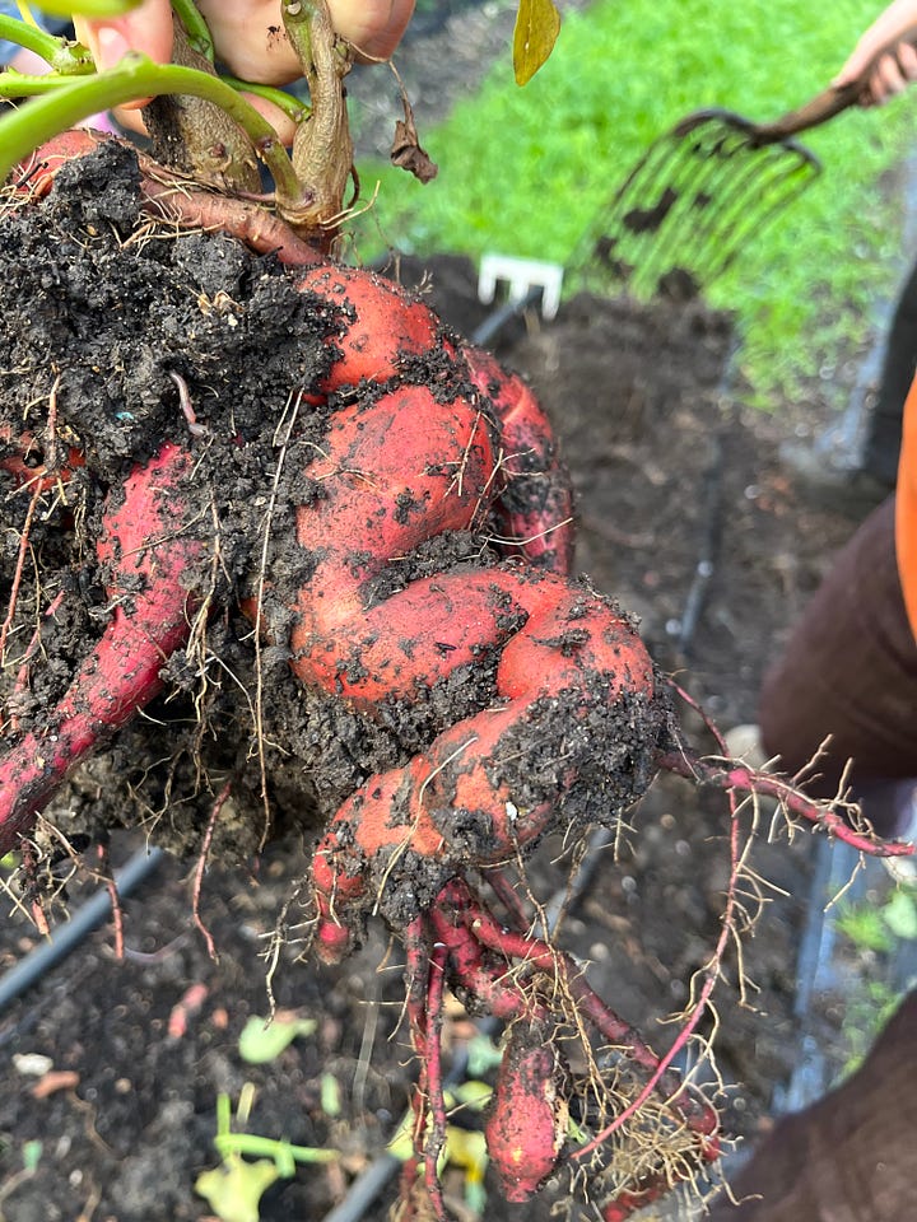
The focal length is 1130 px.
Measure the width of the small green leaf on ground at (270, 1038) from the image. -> 21 millimeters
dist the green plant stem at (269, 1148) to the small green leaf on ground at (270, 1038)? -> 54 millimeters
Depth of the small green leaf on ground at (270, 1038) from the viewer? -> 587 millimeters
